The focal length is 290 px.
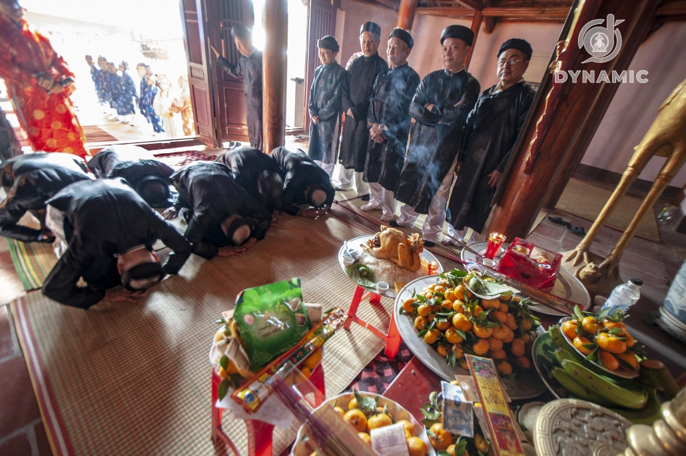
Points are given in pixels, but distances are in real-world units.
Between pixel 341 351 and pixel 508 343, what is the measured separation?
1.15 m

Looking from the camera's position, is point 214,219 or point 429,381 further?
point 214,219

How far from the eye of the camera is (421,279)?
5.95 feet

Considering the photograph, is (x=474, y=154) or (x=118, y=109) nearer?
(x=474, y=154)

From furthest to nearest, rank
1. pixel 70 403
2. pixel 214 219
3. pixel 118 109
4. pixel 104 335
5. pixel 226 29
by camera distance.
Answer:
pixel 118 109 → pixel 226 29 → pixel 214 219 → pixel 104 335 → pixel 70 403

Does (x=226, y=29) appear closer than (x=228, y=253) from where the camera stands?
No

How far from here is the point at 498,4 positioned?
19.3 feet

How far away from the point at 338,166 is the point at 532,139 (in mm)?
3447

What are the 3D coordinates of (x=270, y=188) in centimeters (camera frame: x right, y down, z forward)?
(-88, -49, 347)

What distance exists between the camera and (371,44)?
360 cm

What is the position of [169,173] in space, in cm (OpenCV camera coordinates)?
(-218, -69, 359)

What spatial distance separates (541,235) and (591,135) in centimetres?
188

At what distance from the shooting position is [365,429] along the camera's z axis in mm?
1039

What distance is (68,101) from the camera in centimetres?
376

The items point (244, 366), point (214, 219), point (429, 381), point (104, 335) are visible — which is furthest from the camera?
point (214, 219)

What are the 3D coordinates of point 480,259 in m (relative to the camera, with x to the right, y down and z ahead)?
(0.99, 0.23, 2.06)

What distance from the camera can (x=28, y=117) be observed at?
11.5 ft

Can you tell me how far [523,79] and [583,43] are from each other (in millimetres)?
626

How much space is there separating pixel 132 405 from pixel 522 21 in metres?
8.57

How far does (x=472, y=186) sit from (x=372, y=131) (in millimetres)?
1435

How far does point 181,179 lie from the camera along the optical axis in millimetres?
3086

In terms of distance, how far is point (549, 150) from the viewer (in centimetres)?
245

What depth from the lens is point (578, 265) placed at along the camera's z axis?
2646 millimetres
